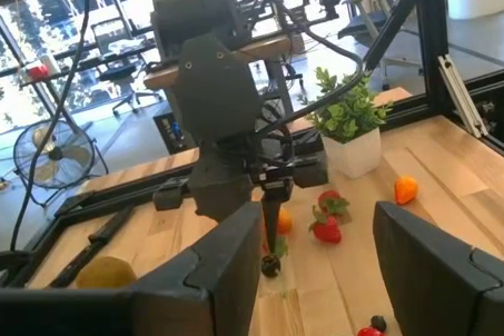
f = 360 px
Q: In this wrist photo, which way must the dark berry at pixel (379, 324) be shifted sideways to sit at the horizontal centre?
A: Left
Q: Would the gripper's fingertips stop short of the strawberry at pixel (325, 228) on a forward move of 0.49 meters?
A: No
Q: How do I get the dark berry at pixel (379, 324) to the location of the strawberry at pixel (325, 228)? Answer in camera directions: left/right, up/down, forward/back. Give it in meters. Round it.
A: Left by 0.04 meters; up by 0.06 meters; forward by 0.11 meters
